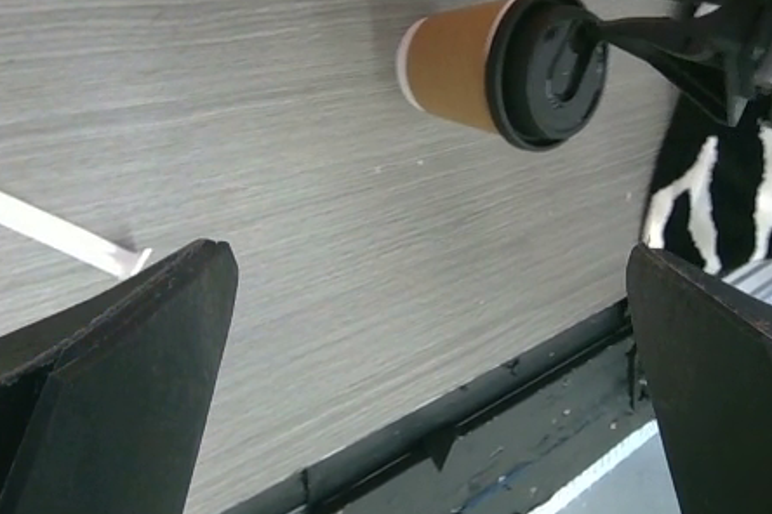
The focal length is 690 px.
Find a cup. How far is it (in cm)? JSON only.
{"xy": [510, 68], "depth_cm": 34.5}
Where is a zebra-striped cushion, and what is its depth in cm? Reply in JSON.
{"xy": [746, 191], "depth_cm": 61.3}
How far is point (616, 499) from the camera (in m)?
0.67
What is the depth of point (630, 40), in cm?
32.2
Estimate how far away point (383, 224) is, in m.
0.43
